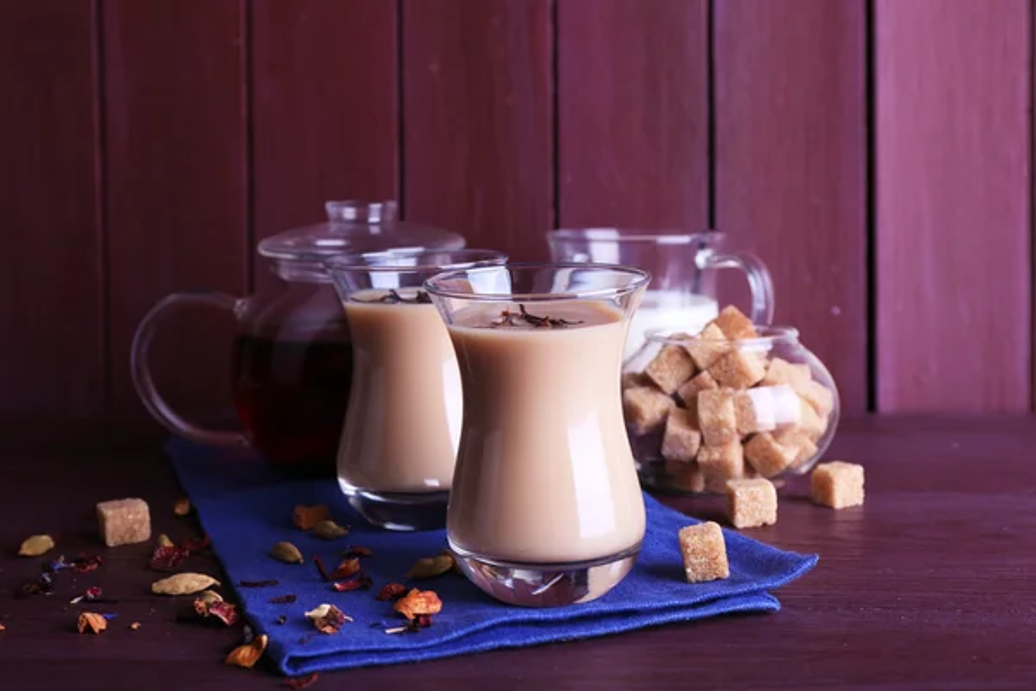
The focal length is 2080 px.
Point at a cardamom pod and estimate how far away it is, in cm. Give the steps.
Position in the image: (183, 584)
Opposite edges: (152, 588), (218, 581)
Size in pixels = sqrt((218 - 152)^2 + (588 - 581)^2) = 66 px
Real size ≈ 2.1 cm
Depth = focal length * real size / size in pixels = 2080 * 2.1 / 66 = 66.2 cm
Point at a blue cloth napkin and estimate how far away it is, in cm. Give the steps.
Position in the image: (467, 610)
Opposite edges: (218, 553), (772, 610)
Size in pixels = sqrt((772 - 218)^2 + (610 - 553)^2) = 557 px
Real size ≈ 17.4 cm
Depth = focal length * real size / size in pixels = 2080 * 17.4 / 557 = 65.0 cm
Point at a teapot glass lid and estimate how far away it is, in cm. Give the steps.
Position in the image: (356, 234)
Opposite edges: (259, 242), (460, 235)
Size in pixels = sqrt((460 - 259)^2 + (242 - 235)^2) = 201 px
Real size ≈ 7.7 cm
Depth = focal length * real size / size in pixels = 2080 * 7.7 / 201 = 79.7 cm
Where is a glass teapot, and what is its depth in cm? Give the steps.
Position in the image: (290, 339)
Opposite edges: (211, 443), (391, 201)
Size in pixels = sqrt((391 - 211)^2 + (443 - 201)^2) = 302 px
Real size ≈ 11.4 cm
Depth = focal length * real size / size in pixels = 2080 * 11.4 / 302 = 78.5 cm
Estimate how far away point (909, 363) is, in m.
0.968
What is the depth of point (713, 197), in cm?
95.4
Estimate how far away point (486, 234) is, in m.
0.955
